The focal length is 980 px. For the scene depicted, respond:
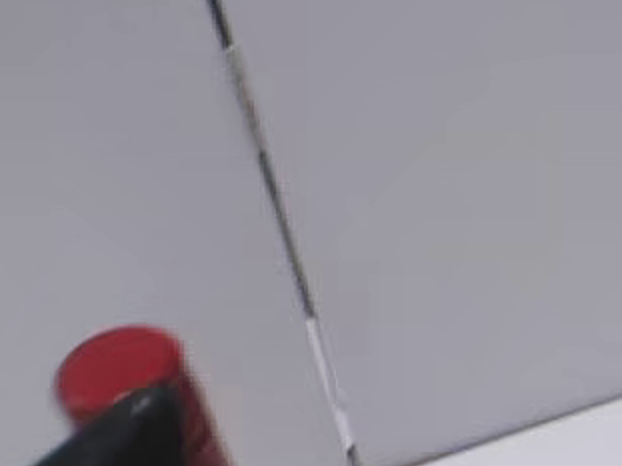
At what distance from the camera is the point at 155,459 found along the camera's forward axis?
0.113 m

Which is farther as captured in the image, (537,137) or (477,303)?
(477,303)

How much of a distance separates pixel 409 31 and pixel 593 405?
0.234 meters

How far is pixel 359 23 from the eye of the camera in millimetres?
354

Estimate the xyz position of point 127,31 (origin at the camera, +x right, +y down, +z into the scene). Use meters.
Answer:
(-0.062, -0.069, 0.344)

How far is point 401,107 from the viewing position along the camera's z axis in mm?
375

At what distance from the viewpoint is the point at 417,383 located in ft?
1.502

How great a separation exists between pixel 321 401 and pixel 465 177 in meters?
0.128

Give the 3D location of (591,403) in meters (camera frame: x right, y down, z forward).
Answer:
(0.141, 0.086, 0.489)

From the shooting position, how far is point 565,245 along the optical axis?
429 millimetres

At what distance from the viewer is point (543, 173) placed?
1.329ft

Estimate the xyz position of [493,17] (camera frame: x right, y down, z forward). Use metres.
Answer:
(0.068, -0.081, 0.362)

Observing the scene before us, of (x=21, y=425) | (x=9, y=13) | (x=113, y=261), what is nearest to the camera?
(x=9, y=13)

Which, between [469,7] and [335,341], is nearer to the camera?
[469,7]

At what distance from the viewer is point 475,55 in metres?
0.369

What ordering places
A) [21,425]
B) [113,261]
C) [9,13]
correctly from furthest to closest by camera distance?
[21,425], [113,261], [9,13]

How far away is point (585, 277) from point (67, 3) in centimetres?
25.0

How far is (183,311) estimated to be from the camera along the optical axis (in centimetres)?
41.2

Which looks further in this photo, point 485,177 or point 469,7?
point 485,177

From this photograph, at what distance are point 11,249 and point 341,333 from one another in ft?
0.453

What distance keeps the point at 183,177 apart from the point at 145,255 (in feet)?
0.123

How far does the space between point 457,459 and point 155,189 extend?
0.679 ft

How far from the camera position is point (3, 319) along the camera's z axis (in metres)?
0.396
